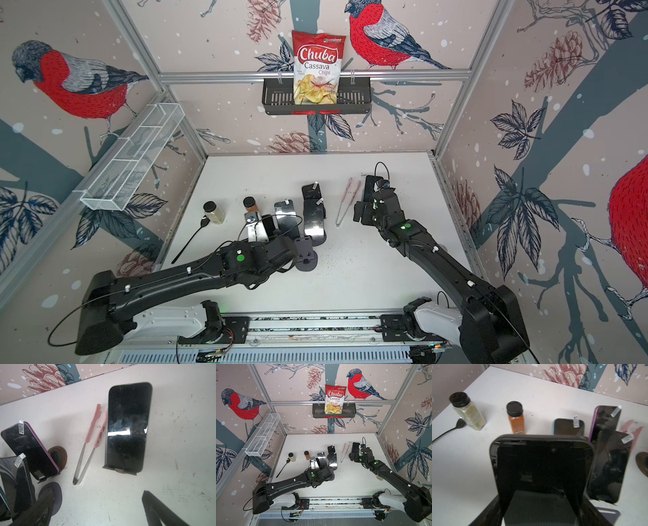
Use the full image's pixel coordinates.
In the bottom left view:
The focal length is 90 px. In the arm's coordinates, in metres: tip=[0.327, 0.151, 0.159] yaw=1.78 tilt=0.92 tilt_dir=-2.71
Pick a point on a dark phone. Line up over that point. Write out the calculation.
Dark phone: at (127, 427)
Spot straight below the gripper: (114, 490)
Error right in the image ≈ 0.043 m
Error up in the image ≈ 0.099 m
Image right, in the arm's axes = (cos(yaw), sin(yaw)) = (cos(1.78), sin(1.78)) = (-0.208, 0.978)
Image up, in the arm's axes = (-sin(yaw), cos(yaw)) = (-0.978, -0.208)
Move = error right × image right + error up × image up = 0.043 × (-0.208, 0.978) + 0.099 × (-0.978, -0.208) = (-0.106, 0.021) m
Target = tip + move = (0.327, 0.151) + (-0.106, 0.021) = (0.221, 0.172) m
Distance to move = √((-0.106)² + 0.021²) = 0.108 m
Lined up before the move (within 0.02 m)? 0.108 ≥ 0.02, so no
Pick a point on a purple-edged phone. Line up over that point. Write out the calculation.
Purple-edged phone: at (28, 448)
Spot straight below the gripper: (114, 490)
Error right in the image ≈ -0.190 m
Error up in the image ≈ 0.089 m
Image right, in the arm's axes = (cos(yaw), sin(yaw)) = (cos(1.78), sin(1.78)) = (-0.208, 0.978)
Image up, in the arm's axes = (-sin(yaw), cos(yaw)) = (-0.978, -0.208)
Move = error right × image right + error up × image up = -0.190 × (-0.208, 0.978) + 0.089 × (-0.978, -0.208) = (-0.048, -0.204) m
Target = tip + move = (0.327, 0.151) + (-0.048, -0.204) = (0.279, -0.053) m
Distance to move = √((-0.048)² + (-0.204)²) = 0.210 m
Lined up before the move (within 0.02 m)? 0.210 ≥ 0.02, so no
